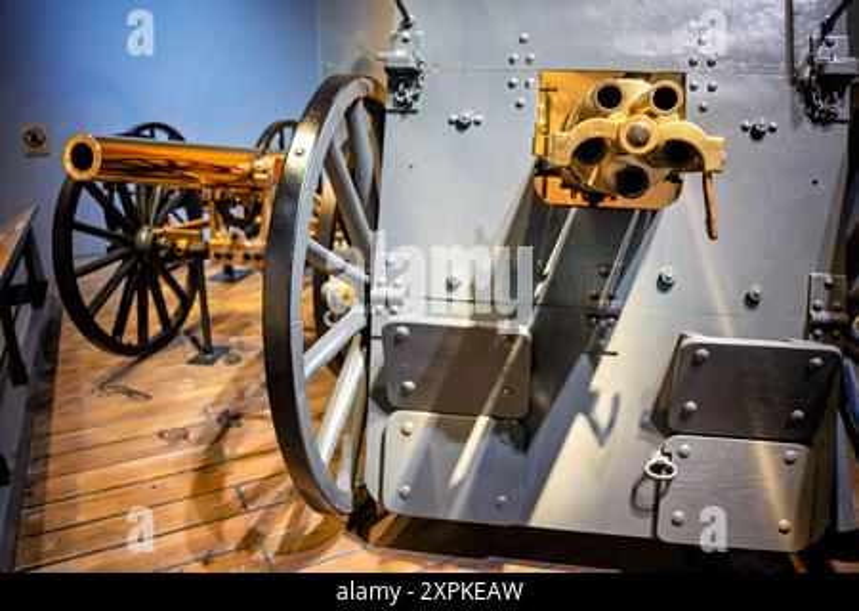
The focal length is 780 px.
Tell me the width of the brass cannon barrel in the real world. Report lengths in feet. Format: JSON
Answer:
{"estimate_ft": 0.5}
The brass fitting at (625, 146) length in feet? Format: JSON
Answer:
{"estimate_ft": 1.4}
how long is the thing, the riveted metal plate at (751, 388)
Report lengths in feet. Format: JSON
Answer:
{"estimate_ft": 1.5}
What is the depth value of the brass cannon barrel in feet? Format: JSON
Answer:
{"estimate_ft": 9.9}
